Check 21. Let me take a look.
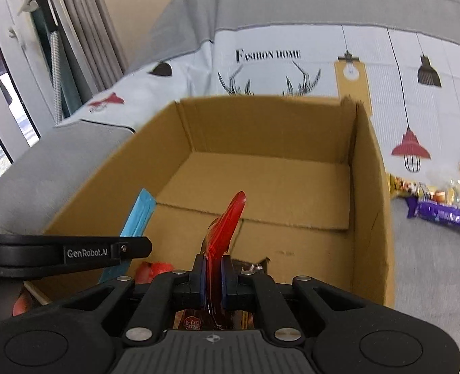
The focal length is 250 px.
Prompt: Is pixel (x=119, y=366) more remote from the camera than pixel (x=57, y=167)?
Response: No.

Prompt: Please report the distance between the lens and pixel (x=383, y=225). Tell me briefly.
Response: Depth: 5.9 in.

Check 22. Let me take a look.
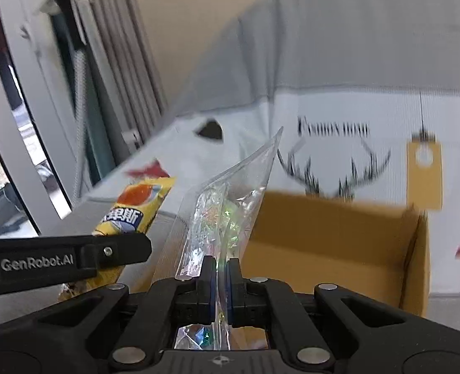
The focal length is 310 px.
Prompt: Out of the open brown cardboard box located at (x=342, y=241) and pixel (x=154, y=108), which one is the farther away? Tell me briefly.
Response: Pixel (x=154, y=108), by depth.

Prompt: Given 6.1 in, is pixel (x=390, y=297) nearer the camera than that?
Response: No.

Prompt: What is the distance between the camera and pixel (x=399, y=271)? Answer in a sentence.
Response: That's 14.6 in.

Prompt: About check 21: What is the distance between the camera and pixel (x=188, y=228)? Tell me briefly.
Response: Close to 11.9 in.

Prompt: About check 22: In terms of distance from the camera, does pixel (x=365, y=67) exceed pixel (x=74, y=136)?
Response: No.

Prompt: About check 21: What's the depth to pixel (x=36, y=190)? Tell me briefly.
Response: Approximately 9.1 in.

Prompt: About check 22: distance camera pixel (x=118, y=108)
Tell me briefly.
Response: Somewhere near 31.5 in.

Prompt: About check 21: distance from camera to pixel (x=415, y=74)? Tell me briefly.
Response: Approximately 13.3 in.

